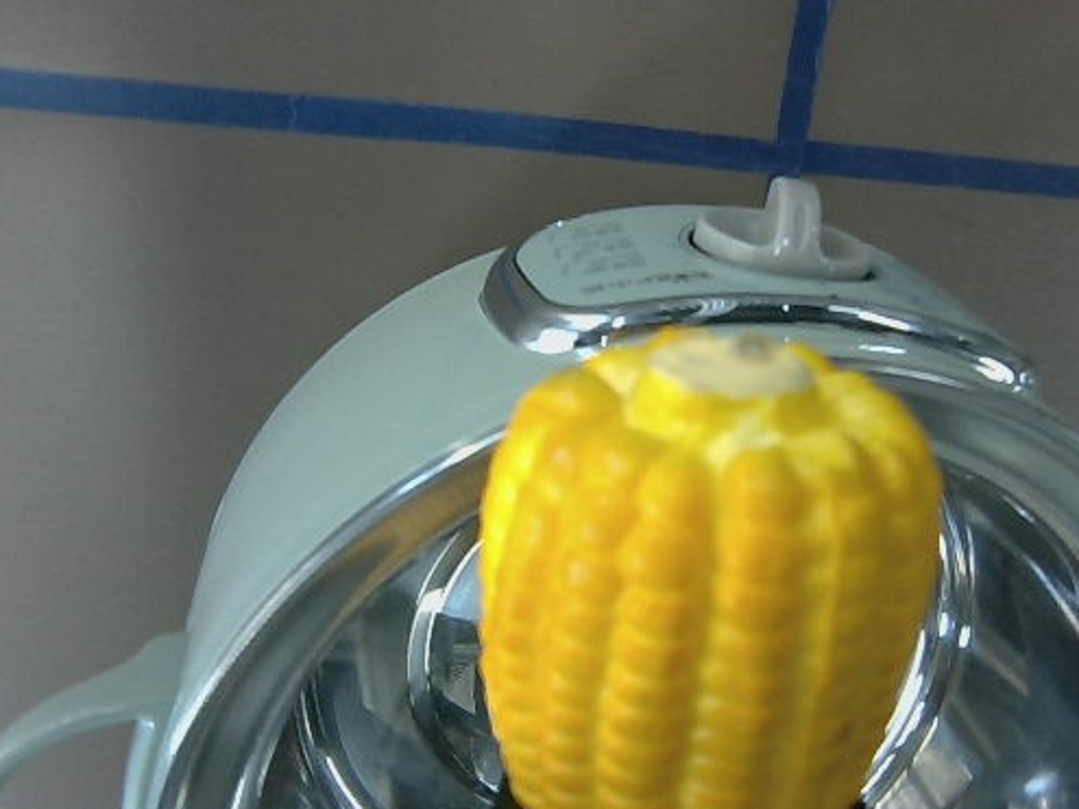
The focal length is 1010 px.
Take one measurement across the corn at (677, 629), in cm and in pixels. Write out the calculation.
True size ≈ 4.7 cm
Edges: (482, 629), (918, 629)
Size in pixels = 918 − 482 = 436 px
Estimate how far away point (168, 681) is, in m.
0.196
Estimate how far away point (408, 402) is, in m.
0.197
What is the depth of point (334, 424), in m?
0.214
